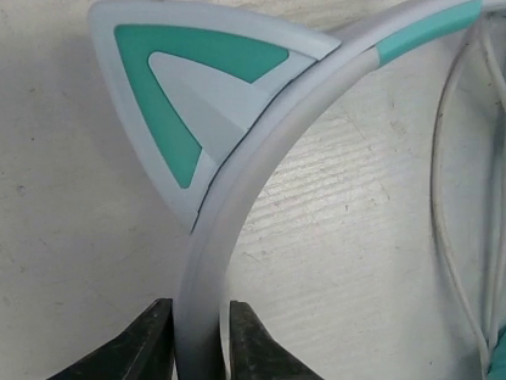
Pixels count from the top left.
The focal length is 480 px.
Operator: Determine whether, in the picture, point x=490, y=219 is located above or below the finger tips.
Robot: above
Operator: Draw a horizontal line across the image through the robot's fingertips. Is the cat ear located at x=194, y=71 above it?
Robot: yes
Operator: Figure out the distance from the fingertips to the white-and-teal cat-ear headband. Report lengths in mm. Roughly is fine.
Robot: 69
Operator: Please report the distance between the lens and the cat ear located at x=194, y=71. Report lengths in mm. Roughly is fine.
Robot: 107
